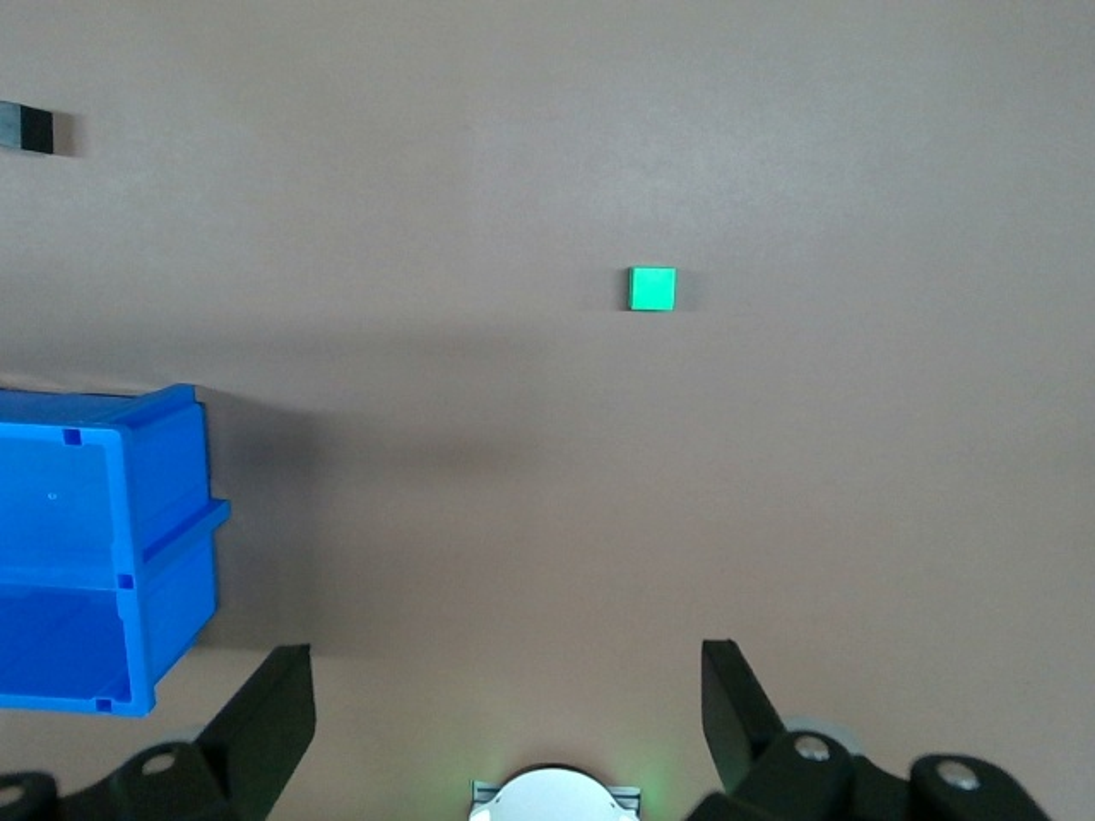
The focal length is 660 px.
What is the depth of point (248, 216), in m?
0.58
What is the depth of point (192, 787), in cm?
9.7
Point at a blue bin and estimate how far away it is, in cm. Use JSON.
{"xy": [127, 573], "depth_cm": 51.0}
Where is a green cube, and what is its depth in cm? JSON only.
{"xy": [652, 283], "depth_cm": 55.9}
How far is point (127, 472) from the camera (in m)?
0.49
